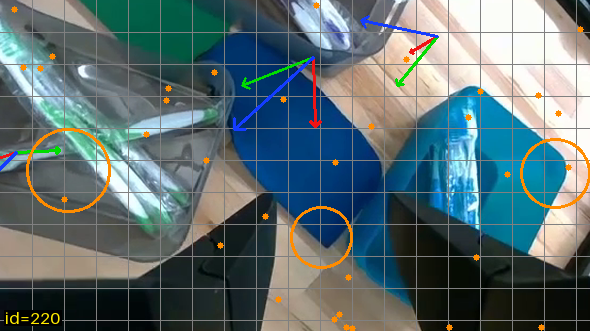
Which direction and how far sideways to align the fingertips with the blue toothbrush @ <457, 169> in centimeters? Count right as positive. 12.4
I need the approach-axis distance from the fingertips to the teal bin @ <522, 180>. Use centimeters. 21.2
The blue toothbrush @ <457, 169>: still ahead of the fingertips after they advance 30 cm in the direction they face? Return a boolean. false
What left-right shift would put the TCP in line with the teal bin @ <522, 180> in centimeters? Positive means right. 20.5
